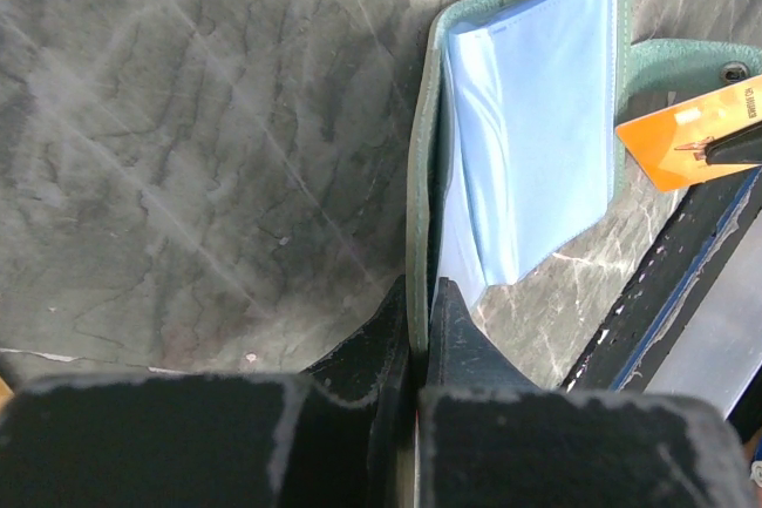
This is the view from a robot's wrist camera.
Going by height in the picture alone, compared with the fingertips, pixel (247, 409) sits lower.
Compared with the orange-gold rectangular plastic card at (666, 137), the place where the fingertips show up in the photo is lower.
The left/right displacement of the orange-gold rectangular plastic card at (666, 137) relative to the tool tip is 9 centimeters to the right.
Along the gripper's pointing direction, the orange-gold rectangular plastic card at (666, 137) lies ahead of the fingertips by 8 centimeters.
